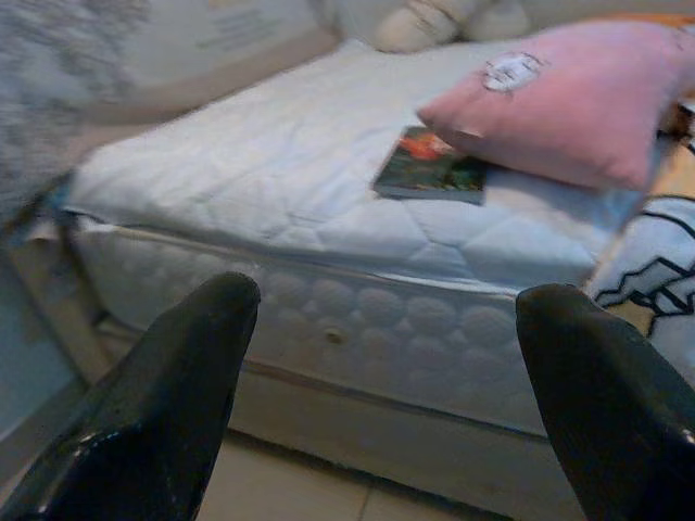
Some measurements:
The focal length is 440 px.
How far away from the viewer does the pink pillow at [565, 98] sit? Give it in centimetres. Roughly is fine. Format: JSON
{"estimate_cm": 47}
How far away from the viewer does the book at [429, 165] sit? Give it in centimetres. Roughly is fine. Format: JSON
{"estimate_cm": 59}
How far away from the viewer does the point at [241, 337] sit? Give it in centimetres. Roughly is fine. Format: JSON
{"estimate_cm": 9}
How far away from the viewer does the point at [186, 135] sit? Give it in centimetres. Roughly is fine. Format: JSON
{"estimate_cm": 85}
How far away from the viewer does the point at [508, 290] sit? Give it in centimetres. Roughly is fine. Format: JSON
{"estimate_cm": 49}
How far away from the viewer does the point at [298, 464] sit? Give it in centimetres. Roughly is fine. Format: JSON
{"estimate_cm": 87}
